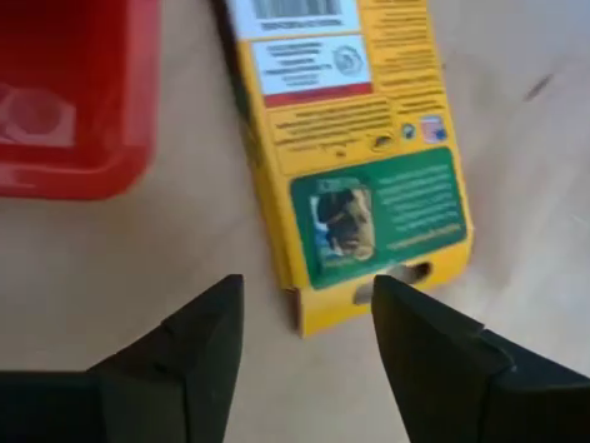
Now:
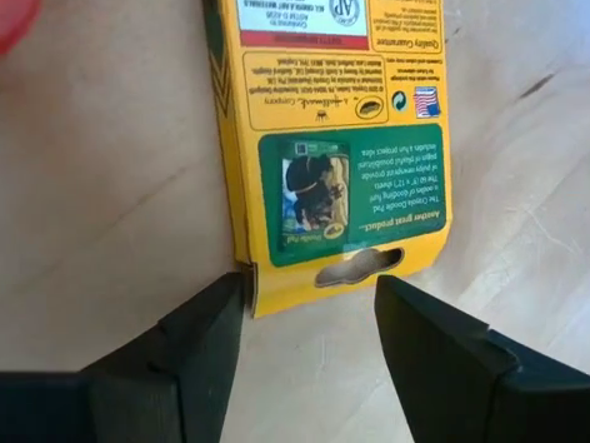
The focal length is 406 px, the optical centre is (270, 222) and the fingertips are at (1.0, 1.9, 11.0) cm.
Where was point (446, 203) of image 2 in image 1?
[465, 215]
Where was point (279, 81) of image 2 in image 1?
[300, 132]
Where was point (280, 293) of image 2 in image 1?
[323, 313]
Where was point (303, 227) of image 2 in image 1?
[336, 253]
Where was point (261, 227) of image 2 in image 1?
[299, 257]
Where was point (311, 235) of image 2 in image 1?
[345, 259]
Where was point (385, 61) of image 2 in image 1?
[390, 100]
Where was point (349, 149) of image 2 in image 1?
[368, 180]
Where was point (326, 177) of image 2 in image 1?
[351, 207]
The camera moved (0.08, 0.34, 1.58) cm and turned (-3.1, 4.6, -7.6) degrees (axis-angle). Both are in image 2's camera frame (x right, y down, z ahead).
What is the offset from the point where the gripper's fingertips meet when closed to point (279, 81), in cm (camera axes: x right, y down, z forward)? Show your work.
Match in image 1: (300, 132)
Lens distortion: small
Corrected for the turn = (300, 132) rotated by (3.1, -4.6, 7.6) degrees = (281, 112)
Disparity in y = 112 - 81 = 31 px
Pixels from centre = 112 - 222 = -110 px
Depth = (focal length * move down - pixels from centre * move ahead) / disparity = (406 * 0.34 - (-110) * 1.58) / 31 = (138.04 - (-173.8)) / 31 = 311.84 / 31 = 10.1 cm
Right of the camera = (x - centre x) * depth / focal length = (279 - 270) * 10.1 / 406 = 0.2 cm
Down from the camera = (y - centre y) * depth / focal length = (81 - 222) * 10.1 / 406 = -3.5 cm
From the fingertips = (right, down, depth) - fingertips = (0.2, -3.5, 10.1) - (1.0, 1.9, 11.0) = (-0.8, -5.4, -0.9) cm
Between the fingers? no
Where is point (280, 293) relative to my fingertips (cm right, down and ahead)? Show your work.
Match in image 1: (323, 313)
Lens distortion: small
Corrected for the turn = (323, 313) rotated by (3.1, -4.6, 7.6) degrees = (279, 294)
Disparity in x = 279 - 280 = -1 px, too small to triangulate
Estimated depth ~ 10.8 cm
Right of the camera = (x - centre x) * depth / focal length = (280 - 270) * 10.8 / 406 = 0.3 cm
Down from the camera = (y - centre y) * depth / focal length = (293 - 222) * 10.8 / 406 = 1.9 cm
From the fingertips = (right, down, depth) - fingertips = (0.3, 1.9, 10.8) - (1.0, 1.9, 11.0) = (-0.7, 0.0, -0.2) cm
Between the fingers? yes
